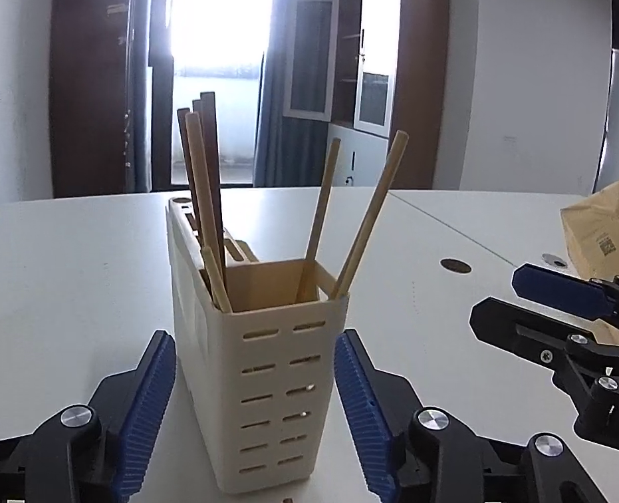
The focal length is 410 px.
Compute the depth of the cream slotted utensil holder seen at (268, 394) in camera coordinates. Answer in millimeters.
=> Approximately 212 millimeters.
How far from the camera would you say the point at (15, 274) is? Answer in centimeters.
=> Depth: 46.9 centimeters.
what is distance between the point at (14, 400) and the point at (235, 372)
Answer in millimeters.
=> It's about 243 millimeters.
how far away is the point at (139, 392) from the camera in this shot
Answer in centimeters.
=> 8.8 centimeters, roughly.
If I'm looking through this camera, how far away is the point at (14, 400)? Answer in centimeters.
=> 27.5 centimeters.
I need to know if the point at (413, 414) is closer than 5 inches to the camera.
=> yes
